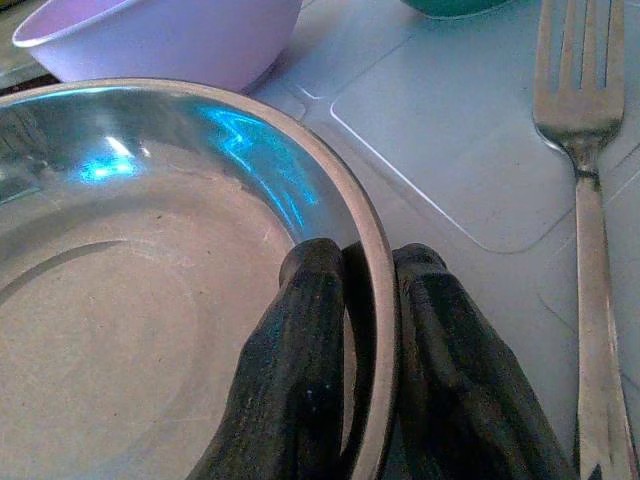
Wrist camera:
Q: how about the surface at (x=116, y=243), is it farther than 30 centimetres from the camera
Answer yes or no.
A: no
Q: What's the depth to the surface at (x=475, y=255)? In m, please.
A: around 0.115 metres
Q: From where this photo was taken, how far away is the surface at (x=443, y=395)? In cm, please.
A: around 6.0 centimetres
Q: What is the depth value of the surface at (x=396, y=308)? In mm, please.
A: around 76 millimetres
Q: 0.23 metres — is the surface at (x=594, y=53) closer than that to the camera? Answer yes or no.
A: yes
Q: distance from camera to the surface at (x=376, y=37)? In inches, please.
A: around 8.2 inches
